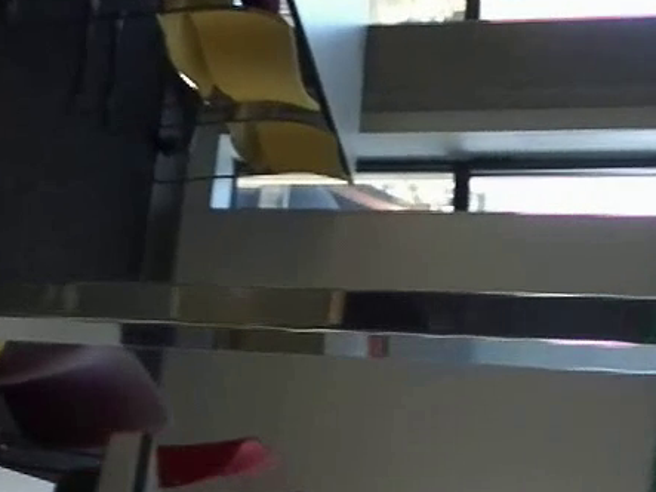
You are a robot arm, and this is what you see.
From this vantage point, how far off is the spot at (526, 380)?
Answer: 142.2 in
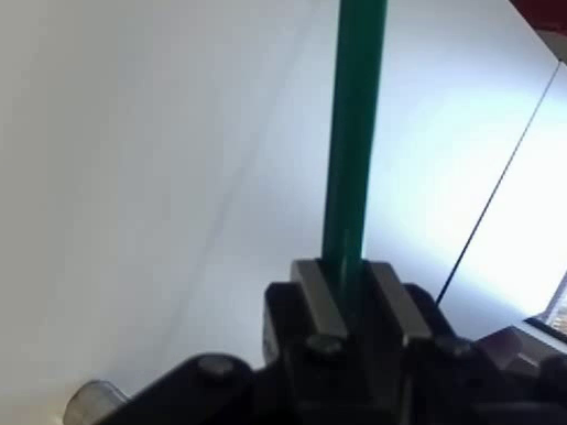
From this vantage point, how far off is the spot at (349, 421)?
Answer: 4.0 in
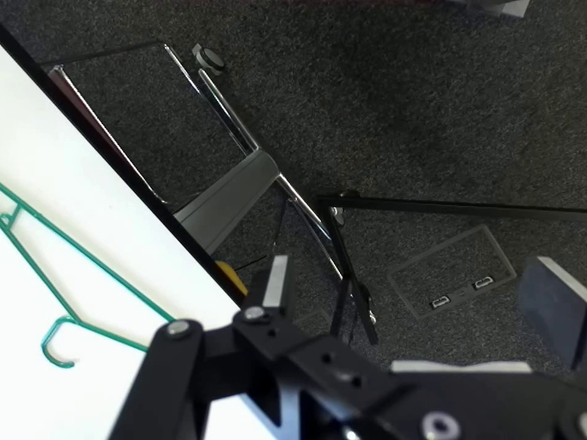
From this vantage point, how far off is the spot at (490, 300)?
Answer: 50.6 in
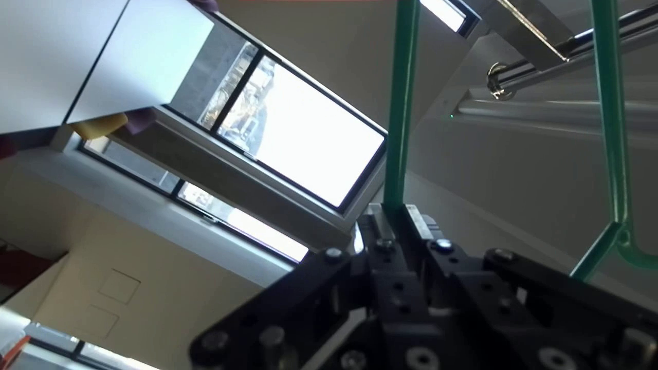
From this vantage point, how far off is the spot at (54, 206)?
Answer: 103.8 in
